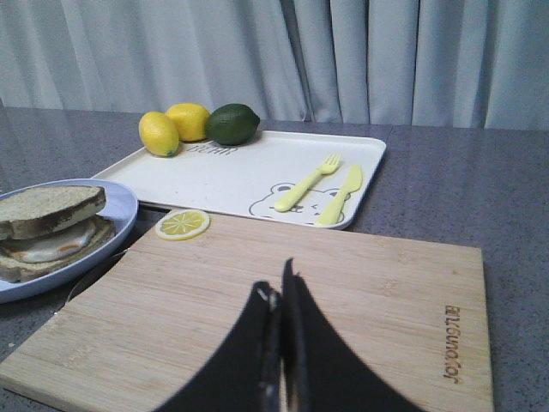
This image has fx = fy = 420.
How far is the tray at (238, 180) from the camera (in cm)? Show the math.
Real span ≈ 37.5 cm
Opposite edges: (110, 166), (368, 184)
Apparent span = √((368 − 110)² + (184 − 166)²) = 259 px
Distance from the camera = focal length × real span ÷ apparent span = 420 × 37.5 ÷ 259 = 60.8 cm
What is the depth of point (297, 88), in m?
0.752
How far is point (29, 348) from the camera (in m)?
0.320
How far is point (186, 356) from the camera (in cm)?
30.2
